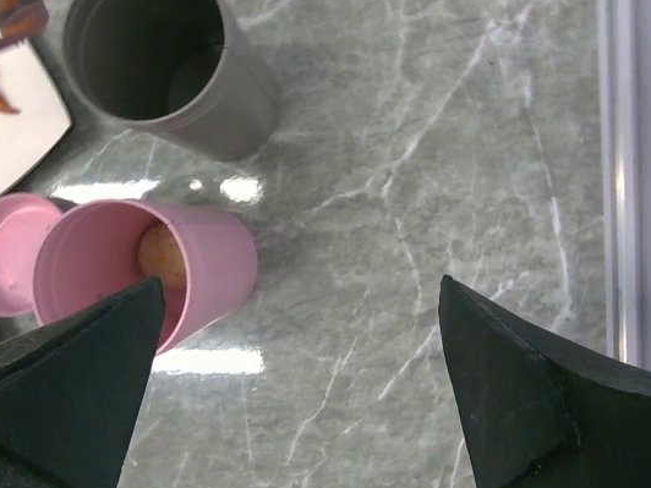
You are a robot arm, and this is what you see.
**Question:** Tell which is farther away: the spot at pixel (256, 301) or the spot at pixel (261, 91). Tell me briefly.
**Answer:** The spot at pixel (256, 301), by depth.

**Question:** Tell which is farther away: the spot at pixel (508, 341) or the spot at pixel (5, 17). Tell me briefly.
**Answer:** The spot at pixel (5, 17), by depth.

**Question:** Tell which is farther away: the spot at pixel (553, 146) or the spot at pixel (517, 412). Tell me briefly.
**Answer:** The spot at pixel (553, 146), by depth.

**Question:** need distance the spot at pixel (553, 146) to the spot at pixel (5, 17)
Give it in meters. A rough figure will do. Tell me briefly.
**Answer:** About 0.39m, straight-line.

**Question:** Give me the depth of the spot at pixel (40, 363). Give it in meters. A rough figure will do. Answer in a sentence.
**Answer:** The depth is 0.08m.

